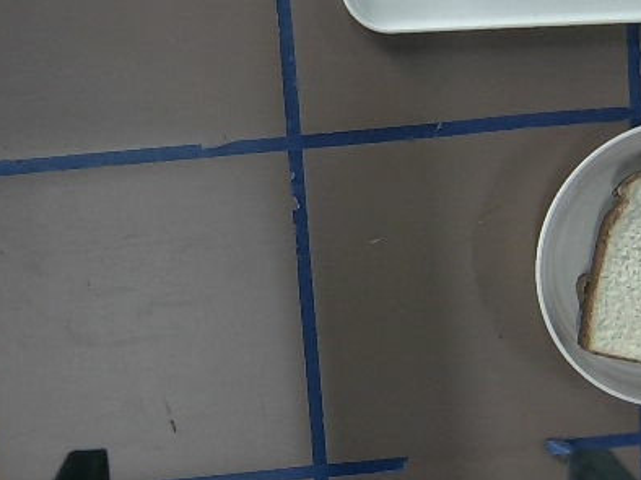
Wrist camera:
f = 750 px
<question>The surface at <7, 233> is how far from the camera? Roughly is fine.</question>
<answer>Around 0.50 metres.</answer>
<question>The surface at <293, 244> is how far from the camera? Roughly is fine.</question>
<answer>Around 0.53 metres.</answer>
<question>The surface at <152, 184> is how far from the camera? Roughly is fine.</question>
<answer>Around 0.51 metres.</answer>
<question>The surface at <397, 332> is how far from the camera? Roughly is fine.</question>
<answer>Around 0.54 metres.</answer>
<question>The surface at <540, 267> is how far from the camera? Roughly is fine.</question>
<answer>Around 0.52 metres.</answer>
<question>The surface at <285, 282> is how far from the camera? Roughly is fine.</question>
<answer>Around 0.53 metres.</answer>
